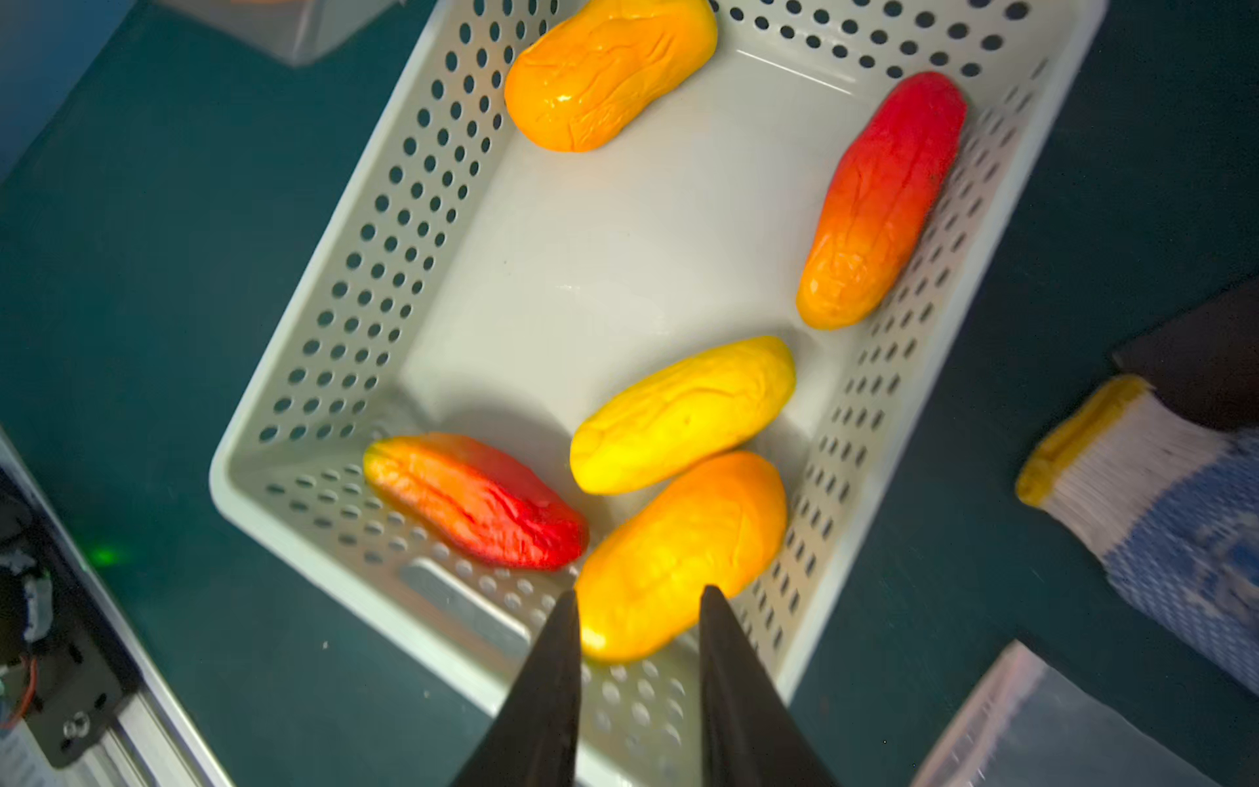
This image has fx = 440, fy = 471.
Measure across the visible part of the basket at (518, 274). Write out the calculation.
Actual size: about 25.9 cm
Edge pixels: (361, 159), (918, 413)
Size in the image = sqrt((918 - 361)^2 + (413 - 159)^2) = 612 px
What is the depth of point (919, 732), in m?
0.220
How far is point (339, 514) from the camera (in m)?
0.208
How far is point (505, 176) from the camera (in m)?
0.278
